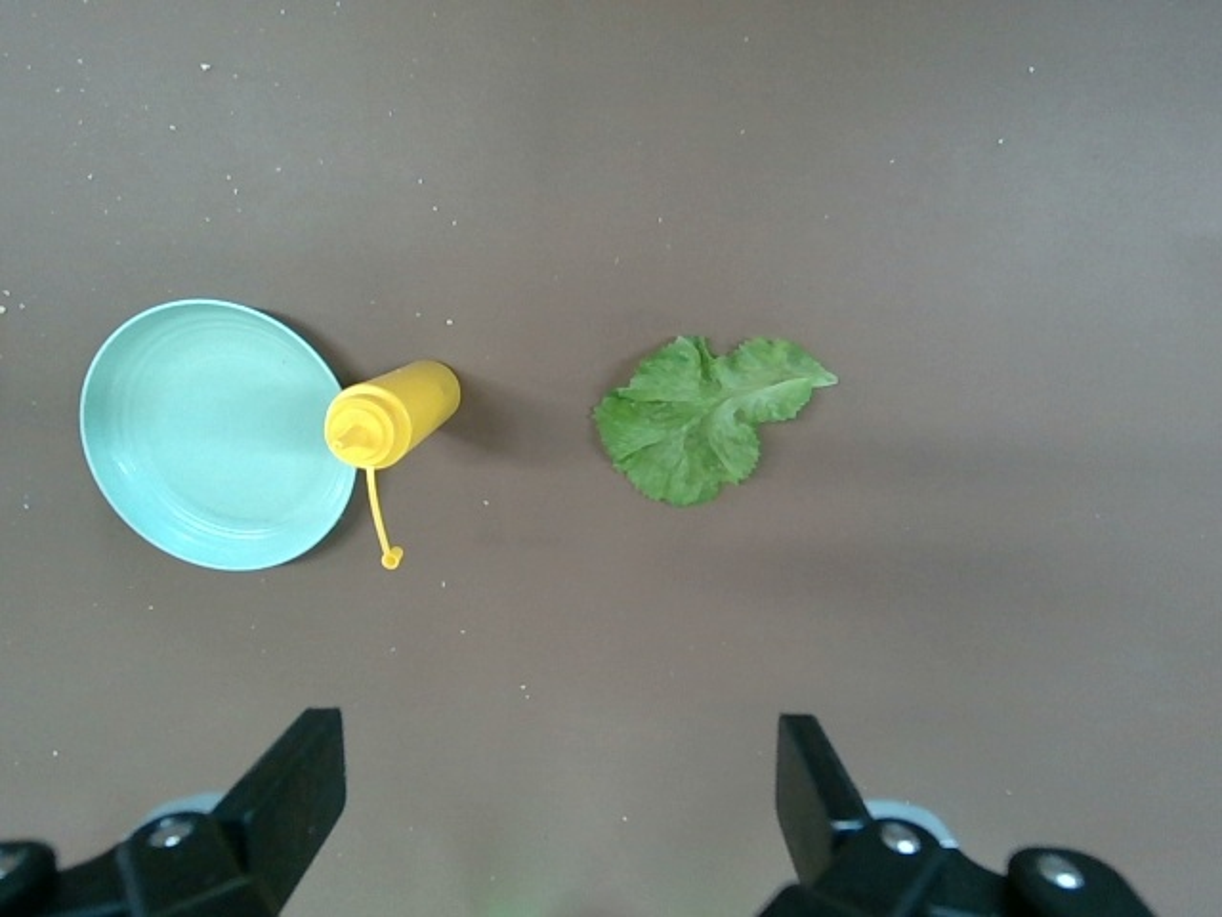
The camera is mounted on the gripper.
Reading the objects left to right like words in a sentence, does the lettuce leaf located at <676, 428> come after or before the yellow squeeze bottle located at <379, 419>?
after
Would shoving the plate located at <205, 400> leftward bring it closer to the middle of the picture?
no
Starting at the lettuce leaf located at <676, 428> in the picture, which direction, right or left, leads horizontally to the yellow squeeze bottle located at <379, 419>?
left
